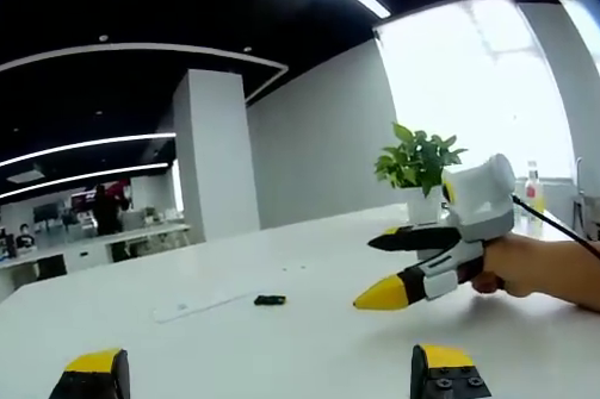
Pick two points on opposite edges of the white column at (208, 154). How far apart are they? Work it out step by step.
Physical size ≈ 85.9 cm
Endpoints: (177, 158), (251, 149)
Apparent size = sqrt((251 - 177)^2 + (158 - 149)^2) = 75 px
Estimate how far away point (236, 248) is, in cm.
72.0
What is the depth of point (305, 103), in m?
2.955
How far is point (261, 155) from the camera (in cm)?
387.1
